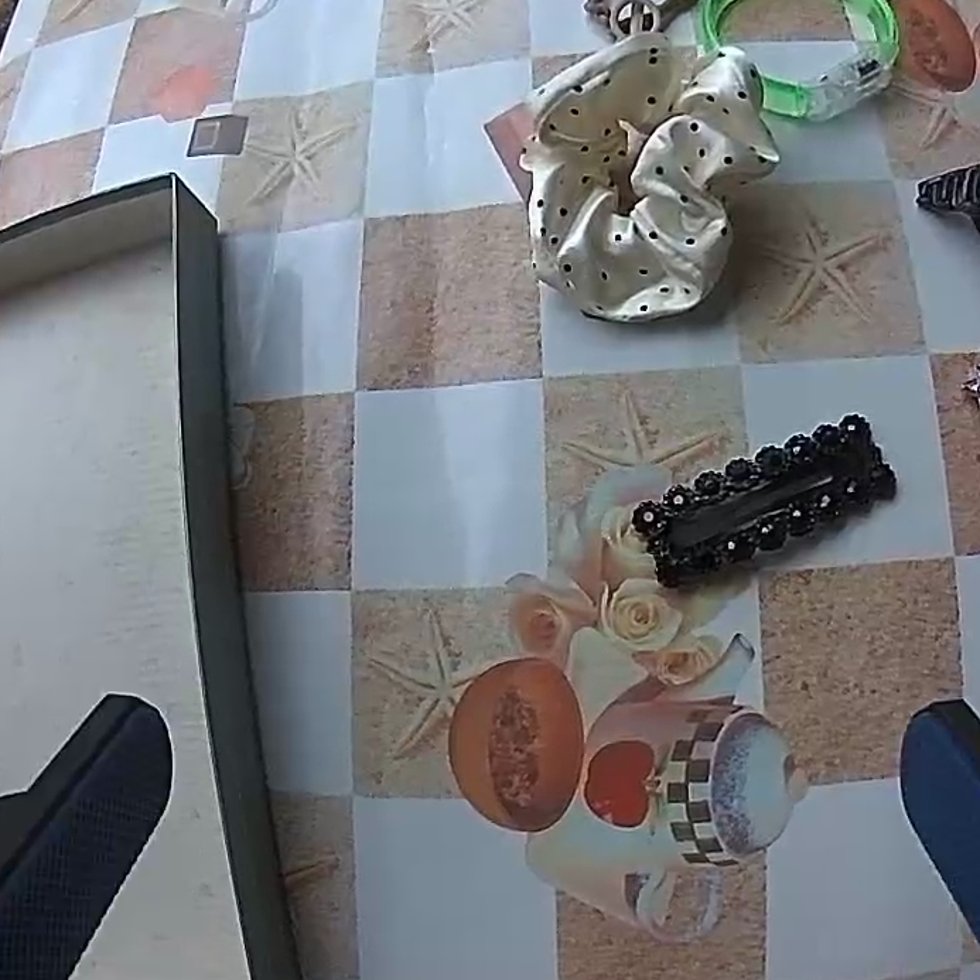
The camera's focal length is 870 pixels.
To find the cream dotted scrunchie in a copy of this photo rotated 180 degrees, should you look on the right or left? Left.
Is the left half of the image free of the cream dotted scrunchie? Yes.
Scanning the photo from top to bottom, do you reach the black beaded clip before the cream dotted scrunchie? No.
